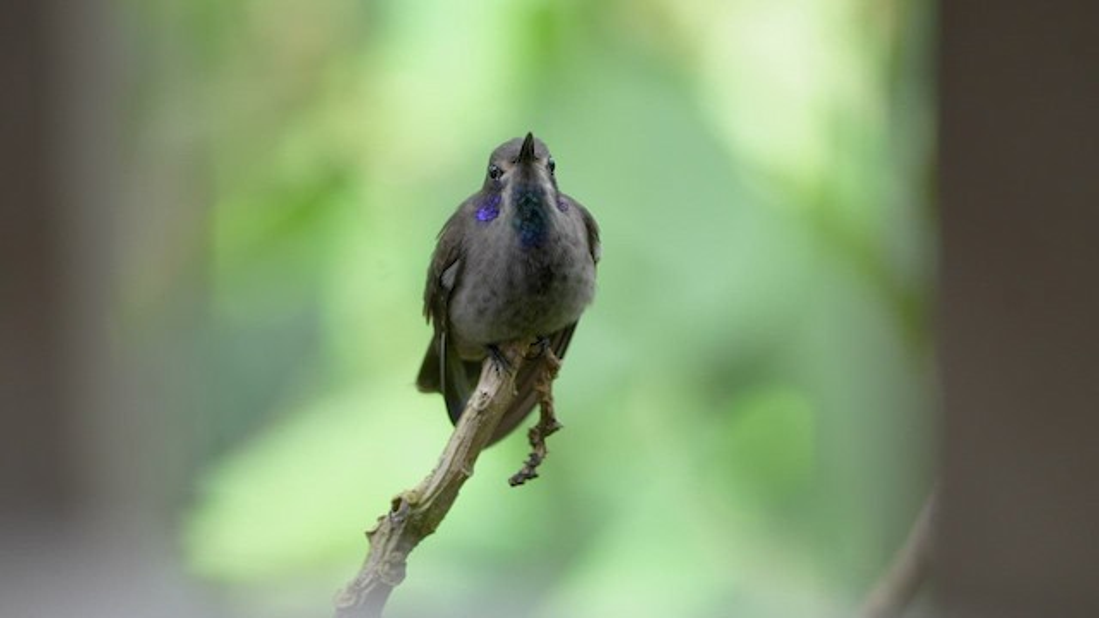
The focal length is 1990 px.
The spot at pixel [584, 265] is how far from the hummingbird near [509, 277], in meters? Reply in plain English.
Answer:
Between the hummingbird near [509, 277] and the spot at pixel [584, 265], the distance is 0.020 m.
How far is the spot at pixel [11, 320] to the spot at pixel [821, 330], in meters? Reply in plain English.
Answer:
Measured in 3D, the distance from the spot at pixel [11, 320] to the spot at pixel [821, 330] is 0.262 m.
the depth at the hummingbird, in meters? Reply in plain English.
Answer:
Looking through the camera, the hummingbird is about 0.511 m away.
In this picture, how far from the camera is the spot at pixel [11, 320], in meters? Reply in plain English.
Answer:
From where the picture was taken, the spot at pixel [11, 320] is about 0.551 m away.
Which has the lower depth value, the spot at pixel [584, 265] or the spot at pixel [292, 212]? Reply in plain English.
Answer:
Depth-wise, of the spot at pixel [584, 265] and the spot at pixel [292, 212], the nearer is the spot at pixel [584, 265].
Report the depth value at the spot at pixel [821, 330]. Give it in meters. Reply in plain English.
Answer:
The spot at pixel [821, 330] is at a depth of 0.657 m.
